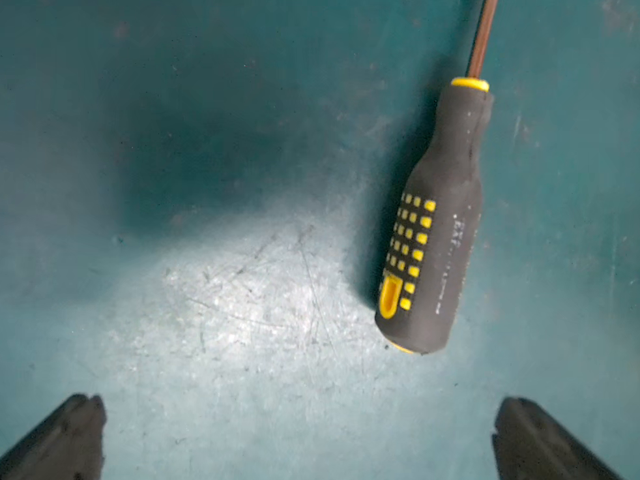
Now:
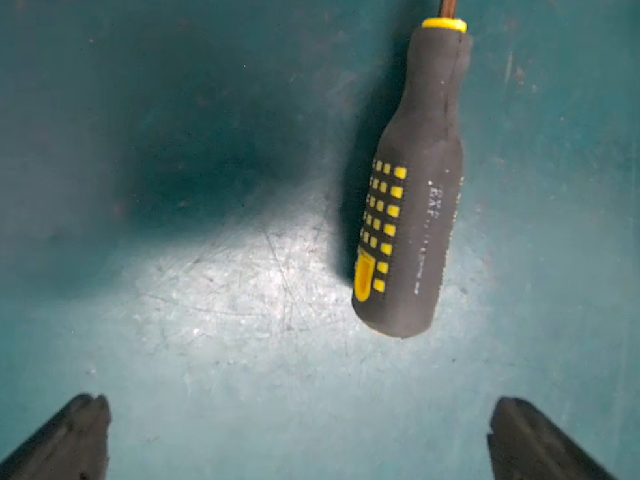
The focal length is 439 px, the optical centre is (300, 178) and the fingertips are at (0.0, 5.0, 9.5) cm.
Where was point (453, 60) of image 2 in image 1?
[478, 114]
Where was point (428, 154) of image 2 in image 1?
[454, 191]
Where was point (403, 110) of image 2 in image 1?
[432, 153]
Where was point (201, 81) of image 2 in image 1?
[262, 112]
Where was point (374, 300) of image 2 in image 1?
[399, 317]
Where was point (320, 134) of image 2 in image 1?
[357, 167]
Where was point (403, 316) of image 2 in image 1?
[425, 333]
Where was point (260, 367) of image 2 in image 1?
[285, 377]
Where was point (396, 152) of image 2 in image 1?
[427, 188]
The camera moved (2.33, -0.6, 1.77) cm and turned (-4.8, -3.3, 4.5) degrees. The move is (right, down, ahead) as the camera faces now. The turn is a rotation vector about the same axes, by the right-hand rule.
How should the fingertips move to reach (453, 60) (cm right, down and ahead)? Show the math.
Same point in image 1: (478, 114)
Lens distortion: small
Corrected for the turn = (478, 114) rotated by (4.8, 3.3, -4.5) degrees = (504, 58)
Shift in x = 504 - 453 = 51 px
Pixels from centre = 504 - 300 = 204 px
Depth = (focal length × move right - pixels from centre × move ahead) / shift = (439 × 2.33 - 204 × 1.77) / 51 = (1022.87 - 361.08) / 51 = 661.79 / 51 = 13.0 cm
Right of the camera ≈ 4.5 cm
Down from the camera ≈ -3.2 cm
From the fingertips = (right, down, depth) - fingertips = (4.5, -3.2, 13.0) - (0.0, 5.0, 9.5) = (4.5, -8.2, 3.5) cm
Between the fingers? no
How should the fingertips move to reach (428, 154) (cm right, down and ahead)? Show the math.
Same point in image 1: (454, 191)
Lens distortion: small
Corrected for the turn = (454, 191) rotated by (4.8, 3.3, -4.5) degrees = (482, 141)
Shift in x = 482 - 428 = 54 px
Pixels from centre = 482 - 300 = 182 px
Depth = (focal length × move right - pixels from centre × move ahead) / shift = (439 × 2.33 - 182 × 1.77) / 54 = (1022.87 - 322.14) / 54 = 700.73 / 54 = 13.0 cm
Right of the camera = (x - centre x) × depth / focal length = (428 - 300) × 13.0 / 439 = 3.8 cm
Down from the camera = (y - centre y) × depth / focal length = (154 - 178) × 13.0 / 439 = -0.7 cm
From the fingertips = (right, down, depth) - fingertips = (3.8, -0.7, 13.0) - (0.0, 5.0, 9.5) = (3.8, -5.7, 3.5) cm
Between the fingers? no
